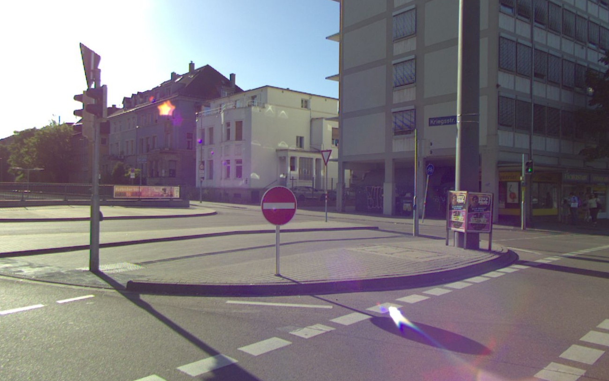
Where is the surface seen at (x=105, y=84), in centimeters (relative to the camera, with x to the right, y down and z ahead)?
(-344, -177, 770)

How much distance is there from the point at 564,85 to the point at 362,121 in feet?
40.1

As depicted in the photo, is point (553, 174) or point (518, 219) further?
point (553, 174)

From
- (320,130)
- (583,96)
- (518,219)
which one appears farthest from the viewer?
(320,130)

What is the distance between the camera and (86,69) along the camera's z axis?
26.1ft

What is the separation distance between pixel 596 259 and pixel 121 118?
73625 millimetres

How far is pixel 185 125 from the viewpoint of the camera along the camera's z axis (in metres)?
60.2

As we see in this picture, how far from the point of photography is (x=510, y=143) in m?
26.8

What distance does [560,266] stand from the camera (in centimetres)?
951

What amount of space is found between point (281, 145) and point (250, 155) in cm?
397

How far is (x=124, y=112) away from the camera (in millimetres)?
72267

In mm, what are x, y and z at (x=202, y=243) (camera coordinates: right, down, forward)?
(-2482, 1251, 11166)

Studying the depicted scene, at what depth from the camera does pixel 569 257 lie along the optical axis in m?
10.8

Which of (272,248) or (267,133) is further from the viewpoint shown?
(267,133)

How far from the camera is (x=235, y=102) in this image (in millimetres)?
50839

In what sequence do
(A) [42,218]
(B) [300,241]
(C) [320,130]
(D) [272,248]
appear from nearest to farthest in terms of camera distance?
(D) [272,248] < (B) [300,241] < (A) [42,218] < (C) [320,130]

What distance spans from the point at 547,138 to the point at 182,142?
141ft

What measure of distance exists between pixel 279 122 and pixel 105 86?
39943 millimetres

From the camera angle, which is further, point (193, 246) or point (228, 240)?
point (228, 240)

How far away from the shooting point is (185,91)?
60.1 metres

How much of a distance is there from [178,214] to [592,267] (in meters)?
18.1

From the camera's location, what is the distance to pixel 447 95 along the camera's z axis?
28.4 metres

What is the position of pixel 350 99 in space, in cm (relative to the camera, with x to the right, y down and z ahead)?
(326, -642, 3448)
